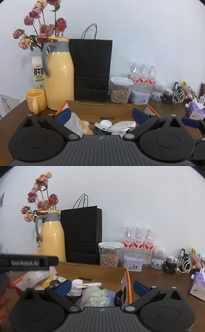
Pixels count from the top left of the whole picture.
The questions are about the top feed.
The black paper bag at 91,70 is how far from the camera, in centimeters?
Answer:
48.2cm
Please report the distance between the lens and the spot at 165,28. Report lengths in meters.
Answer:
0.497m
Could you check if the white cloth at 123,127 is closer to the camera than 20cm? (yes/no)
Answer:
No
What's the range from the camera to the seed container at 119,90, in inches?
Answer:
19.2in
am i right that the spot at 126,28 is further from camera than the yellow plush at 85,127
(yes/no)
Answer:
Yes
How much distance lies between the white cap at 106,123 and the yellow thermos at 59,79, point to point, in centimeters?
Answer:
24.3cm
